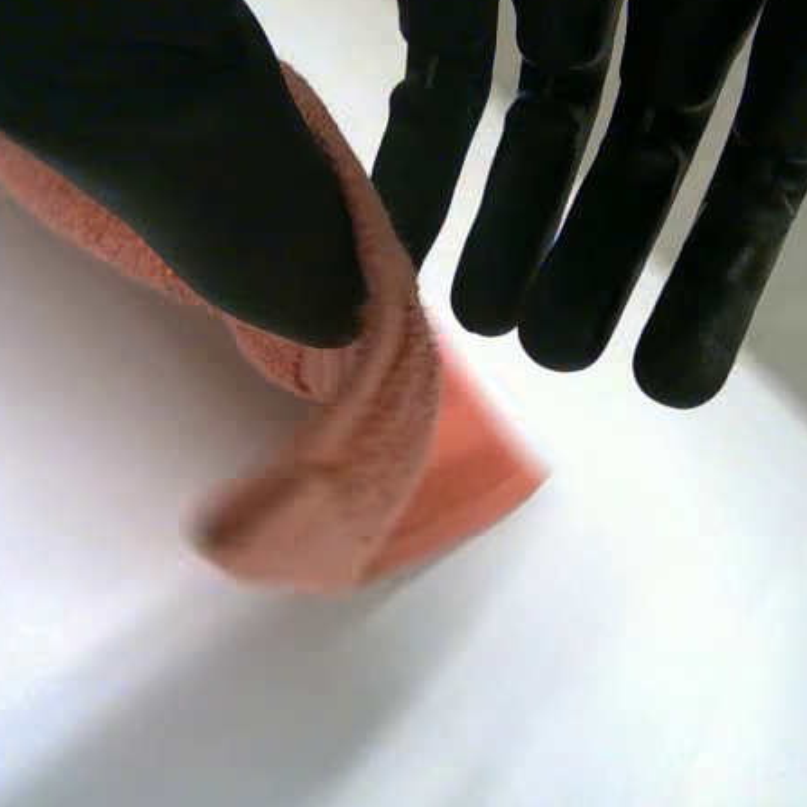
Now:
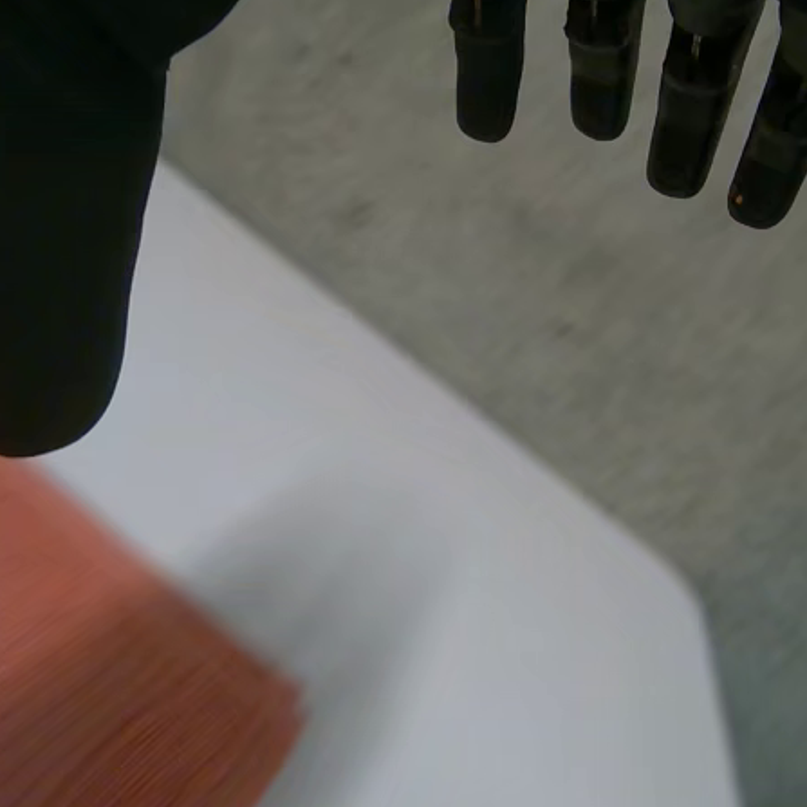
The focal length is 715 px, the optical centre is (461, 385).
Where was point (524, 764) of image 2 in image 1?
[720, 608]
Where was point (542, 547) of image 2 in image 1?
[773, 467]
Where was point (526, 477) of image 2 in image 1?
[773, 407]
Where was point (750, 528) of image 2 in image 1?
out of view
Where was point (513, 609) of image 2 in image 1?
[737, 506]
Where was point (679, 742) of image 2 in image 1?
out of view
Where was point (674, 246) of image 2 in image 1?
out of view
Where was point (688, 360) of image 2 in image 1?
out of view
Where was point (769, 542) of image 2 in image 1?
out of view
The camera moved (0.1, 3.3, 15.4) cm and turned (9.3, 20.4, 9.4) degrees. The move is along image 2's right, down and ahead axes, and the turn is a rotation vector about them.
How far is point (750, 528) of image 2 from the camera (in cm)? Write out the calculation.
Same point in image 1: out of view, so can't triangulate
Depth by eye ~ 62.4 cm
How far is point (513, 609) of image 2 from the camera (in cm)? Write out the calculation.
Same point in image 1: (737, 506)
Lens distortion: small
Without the rotation = (737, 506) rotated by (-9.3, -20.4, -9.4) degrees = (500, 591)
Shift in y = 591 - 609 = -18 px
Pixels from centre = 591 - 385 = 206 px
Depth = (focal length * move down - pixels from centre * move ahead) / shift = (715 * 3.3 - 206 * 15.4) / (-18) = (2359.5 - 3172.4) / (-18) = -812.9 / (-18) = 45.2 cm
